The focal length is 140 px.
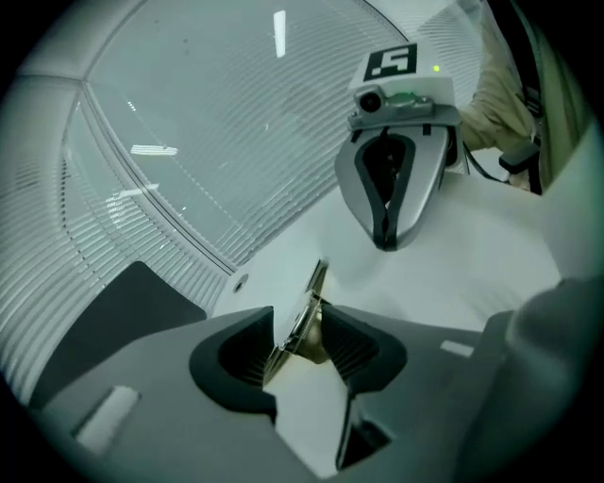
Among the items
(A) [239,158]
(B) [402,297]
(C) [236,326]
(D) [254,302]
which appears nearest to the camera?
(C) [236,326]

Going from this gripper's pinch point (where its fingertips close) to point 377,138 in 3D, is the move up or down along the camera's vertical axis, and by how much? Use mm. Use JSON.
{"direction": "up", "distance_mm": 132}

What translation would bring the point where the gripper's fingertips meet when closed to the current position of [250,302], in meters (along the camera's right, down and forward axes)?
(-0.126, 0.085, 0.185)

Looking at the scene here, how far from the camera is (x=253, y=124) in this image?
33.3cm

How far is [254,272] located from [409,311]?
0.36 m

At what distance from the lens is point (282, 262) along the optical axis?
0.32 meters

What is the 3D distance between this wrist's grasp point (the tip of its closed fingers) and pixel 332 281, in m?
0.09

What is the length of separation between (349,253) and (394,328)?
166mm

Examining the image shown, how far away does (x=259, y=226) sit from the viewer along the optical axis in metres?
0.47

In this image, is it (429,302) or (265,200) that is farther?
(265,200)

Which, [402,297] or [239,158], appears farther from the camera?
[239,158]

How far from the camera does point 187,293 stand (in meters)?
0.38

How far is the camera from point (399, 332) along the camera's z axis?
45 mm

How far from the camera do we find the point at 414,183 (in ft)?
0.21

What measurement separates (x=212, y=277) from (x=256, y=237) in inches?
9.14

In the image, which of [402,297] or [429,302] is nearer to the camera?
[429,302]

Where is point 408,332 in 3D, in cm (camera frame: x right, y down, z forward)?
(4.2, 3.6, 4.3)

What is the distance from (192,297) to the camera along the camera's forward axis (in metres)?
0.38

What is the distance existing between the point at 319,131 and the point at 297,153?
96 mm

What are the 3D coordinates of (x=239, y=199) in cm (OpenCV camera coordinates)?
(-20.4, -13.3, 42.5)

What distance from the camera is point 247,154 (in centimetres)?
37.0

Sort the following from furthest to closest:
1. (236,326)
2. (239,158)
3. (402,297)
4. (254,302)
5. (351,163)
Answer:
(239,158) → (254,302) → (402,297) → (351,163) → (236,326)

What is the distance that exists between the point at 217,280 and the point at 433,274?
0.59 metres

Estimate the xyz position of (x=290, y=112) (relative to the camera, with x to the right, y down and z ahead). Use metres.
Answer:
(-0.037, -0.374, 0.331)

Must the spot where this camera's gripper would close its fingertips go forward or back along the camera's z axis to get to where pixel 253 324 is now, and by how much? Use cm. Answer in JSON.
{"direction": "back", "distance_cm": 4.8}

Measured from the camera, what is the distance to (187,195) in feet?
1.27

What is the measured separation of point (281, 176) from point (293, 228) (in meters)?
0.17
